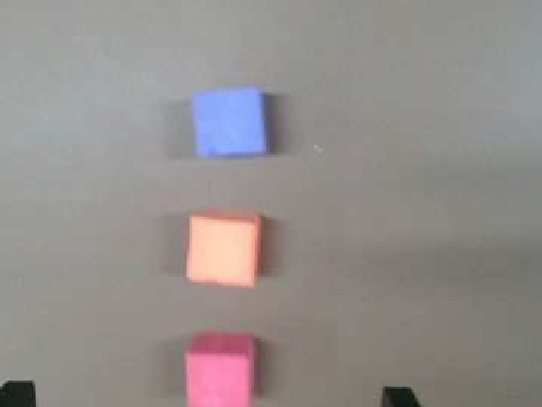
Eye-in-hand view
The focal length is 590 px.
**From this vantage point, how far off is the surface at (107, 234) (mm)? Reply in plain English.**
The camera is 614 mm from the surface at (107, 234).

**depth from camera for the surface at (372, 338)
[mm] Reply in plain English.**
It's 614 mm away.

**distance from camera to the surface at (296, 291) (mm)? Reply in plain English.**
It's about 612 mm away.

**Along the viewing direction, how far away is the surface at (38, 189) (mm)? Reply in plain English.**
611 mm.

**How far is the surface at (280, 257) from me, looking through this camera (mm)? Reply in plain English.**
It's 609 mm away.

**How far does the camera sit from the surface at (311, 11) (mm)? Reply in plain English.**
It's roughly 576 mm from the lens.

